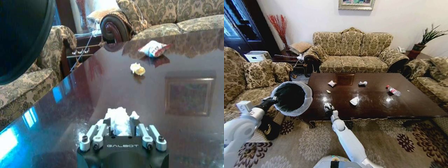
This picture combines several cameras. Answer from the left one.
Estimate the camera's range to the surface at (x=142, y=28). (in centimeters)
132 cm
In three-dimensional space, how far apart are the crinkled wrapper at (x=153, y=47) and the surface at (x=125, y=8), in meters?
1.00 m
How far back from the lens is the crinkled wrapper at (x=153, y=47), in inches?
18 in
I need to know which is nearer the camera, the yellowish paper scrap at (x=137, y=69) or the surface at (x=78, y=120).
the surface at (x=78, y=120)
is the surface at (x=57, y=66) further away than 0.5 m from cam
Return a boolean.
true
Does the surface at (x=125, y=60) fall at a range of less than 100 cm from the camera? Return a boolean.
true
